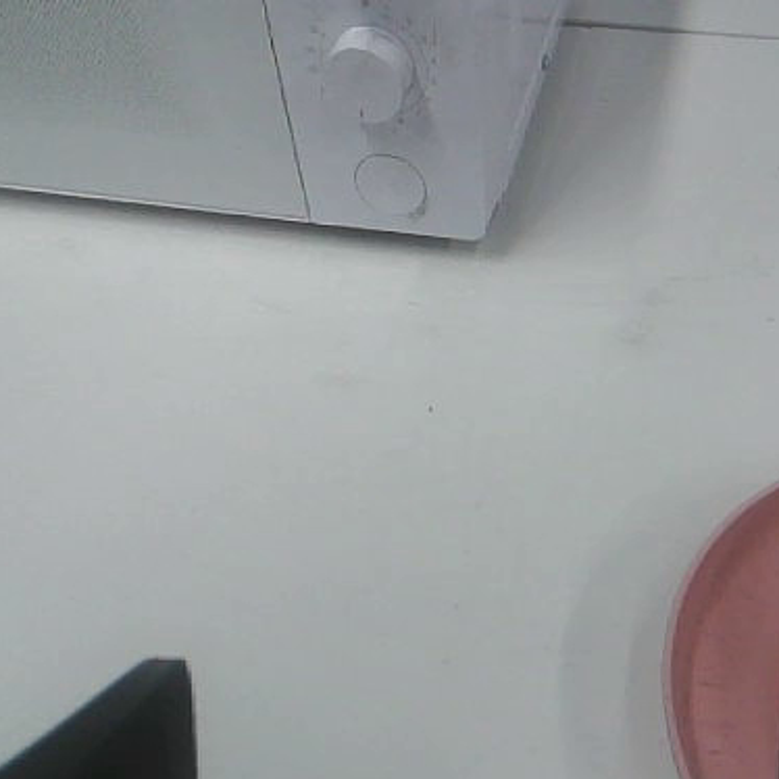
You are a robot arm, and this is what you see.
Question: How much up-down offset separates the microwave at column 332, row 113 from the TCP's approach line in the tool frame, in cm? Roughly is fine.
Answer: Up by 5 centimetres

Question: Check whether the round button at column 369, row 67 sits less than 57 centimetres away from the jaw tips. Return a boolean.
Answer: True

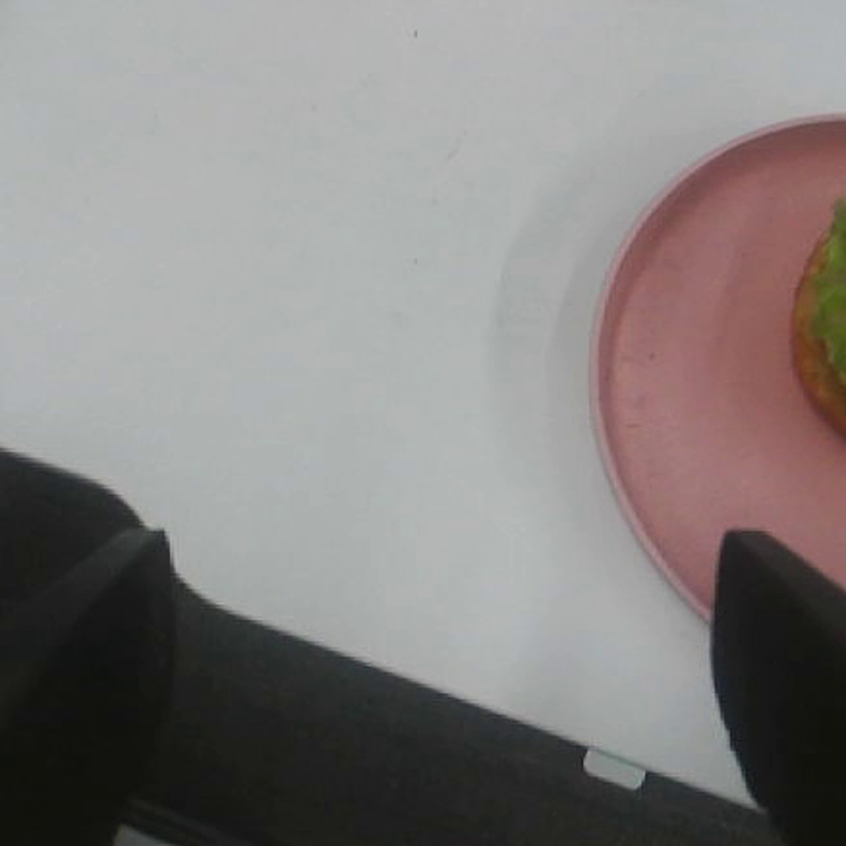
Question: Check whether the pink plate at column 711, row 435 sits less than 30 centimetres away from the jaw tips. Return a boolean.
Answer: True

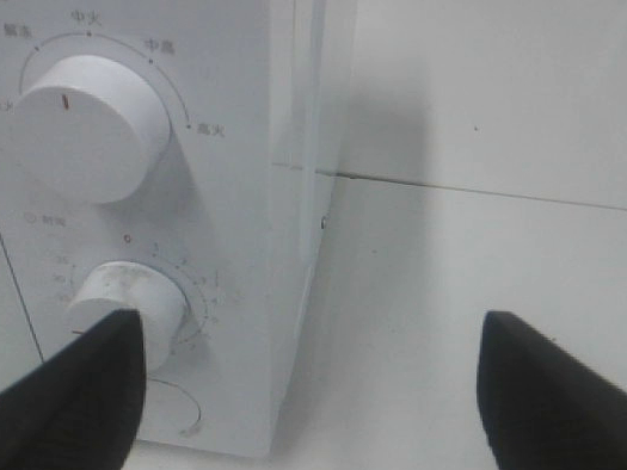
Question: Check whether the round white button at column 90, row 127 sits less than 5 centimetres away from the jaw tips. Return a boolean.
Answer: False

